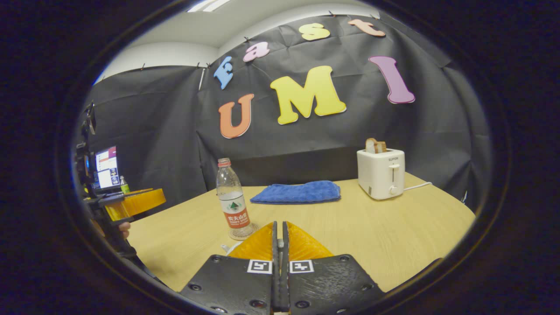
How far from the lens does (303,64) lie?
590 mm

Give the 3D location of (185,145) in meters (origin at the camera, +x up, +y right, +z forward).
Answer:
(0.246, -0.781, 1.024)

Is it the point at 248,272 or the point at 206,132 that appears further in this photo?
the point at 206,132

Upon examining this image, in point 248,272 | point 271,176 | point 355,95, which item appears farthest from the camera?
point 271,176

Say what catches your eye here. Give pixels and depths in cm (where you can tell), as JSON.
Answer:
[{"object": "screen", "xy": [106, 166]}, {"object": "bottle", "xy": [232, 201], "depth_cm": 30.6}, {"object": "white teapot", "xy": [236, 246]}]

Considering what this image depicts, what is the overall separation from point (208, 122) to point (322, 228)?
1161 millimetres

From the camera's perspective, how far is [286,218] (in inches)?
16.59

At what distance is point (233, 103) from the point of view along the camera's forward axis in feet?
2.937

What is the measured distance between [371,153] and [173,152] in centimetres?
128.2

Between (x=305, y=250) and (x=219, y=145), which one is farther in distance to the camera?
(x=219, y=145)

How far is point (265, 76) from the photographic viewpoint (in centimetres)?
73.2

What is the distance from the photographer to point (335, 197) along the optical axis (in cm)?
47.7

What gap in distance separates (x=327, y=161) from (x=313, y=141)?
139 mm

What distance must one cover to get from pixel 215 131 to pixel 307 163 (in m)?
0.757

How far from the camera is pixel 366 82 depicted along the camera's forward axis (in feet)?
1.497

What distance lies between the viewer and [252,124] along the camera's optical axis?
861 millimetres

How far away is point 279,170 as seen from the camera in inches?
33.44

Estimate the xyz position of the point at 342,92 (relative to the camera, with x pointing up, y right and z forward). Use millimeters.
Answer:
(427, 313, 546)
